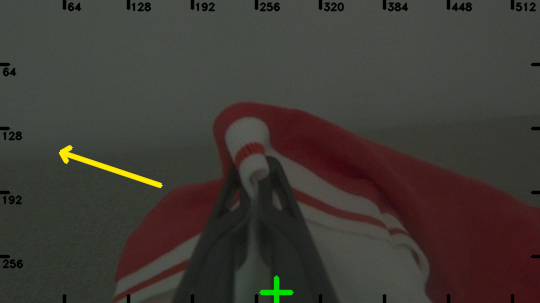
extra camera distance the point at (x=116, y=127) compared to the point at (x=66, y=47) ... 7.9 cm
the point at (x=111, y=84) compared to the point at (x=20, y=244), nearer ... the point at (x=20, y=244)
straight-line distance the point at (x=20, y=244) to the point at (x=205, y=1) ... 33.4 cm
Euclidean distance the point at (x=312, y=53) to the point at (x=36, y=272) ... 42.5 cm
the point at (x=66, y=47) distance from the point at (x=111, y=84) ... 6.9 cm
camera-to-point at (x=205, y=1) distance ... 41.3 cm
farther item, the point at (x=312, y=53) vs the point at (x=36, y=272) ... the point at (x=312, y=53)
